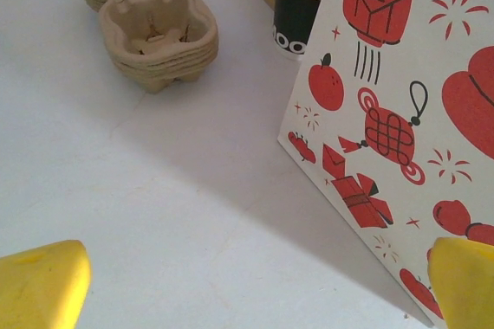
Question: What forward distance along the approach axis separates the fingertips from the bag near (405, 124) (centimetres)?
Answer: I'd say 10.4cm.

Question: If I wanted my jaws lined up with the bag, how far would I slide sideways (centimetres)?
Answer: Probably 8.3cm to the right.

